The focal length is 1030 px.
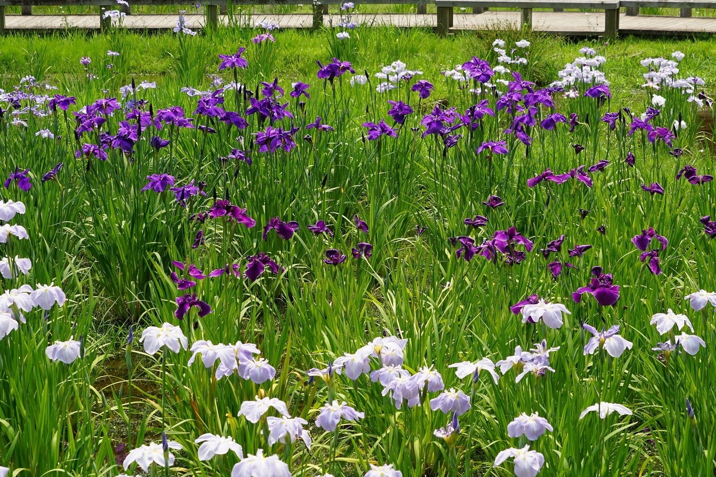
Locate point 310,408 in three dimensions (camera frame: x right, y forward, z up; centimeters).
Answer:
(-15, 335, -55)

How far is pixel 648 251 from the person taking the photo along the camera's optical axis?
347 centimetres

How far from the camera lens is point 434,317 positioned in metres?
3.45

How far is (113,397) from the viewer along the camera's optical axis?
13.1 ft

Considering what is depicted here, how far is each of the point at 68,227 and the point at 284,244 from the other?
3.19ft

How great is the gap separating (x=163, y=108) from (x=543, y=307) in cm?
378

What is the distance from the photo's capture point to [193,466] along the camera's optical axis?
10.4 feet

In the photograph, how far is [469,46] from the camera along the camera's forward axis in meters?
9.58

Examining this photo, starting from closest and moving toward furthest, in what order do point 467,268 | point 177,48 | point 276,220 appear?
point 276,220 < point 467,268 < point 177,48

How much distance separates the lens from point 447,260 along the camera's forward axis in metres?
4.69

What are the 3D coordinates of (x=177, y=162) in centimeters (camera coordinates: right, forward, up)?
(-91, 531, 38)

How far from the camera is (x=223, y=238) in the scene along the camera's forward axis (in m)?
4.14

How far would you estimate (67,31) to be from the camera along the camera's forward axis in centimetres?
1135

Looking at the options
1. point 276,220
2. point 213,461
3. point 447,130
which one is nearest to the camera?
point 213,461

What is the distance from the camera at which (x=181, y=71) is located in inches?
332

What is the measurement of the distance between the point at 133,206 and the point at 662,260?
2.28 m

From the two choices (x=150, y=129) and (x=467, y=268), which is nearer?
(x=467, y=268)

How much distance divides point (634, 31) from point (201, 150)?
7801 millimetres

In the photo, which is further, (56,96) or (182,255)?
(56,96)

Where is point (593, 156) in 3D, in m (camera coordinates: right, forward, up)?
(1.23, 5.32, 0.43)

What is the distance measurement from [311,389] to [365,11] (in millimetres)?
11452

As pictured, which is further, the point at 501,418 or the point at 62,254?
the point at 62,254

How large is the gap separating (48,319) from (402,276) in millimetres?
1322
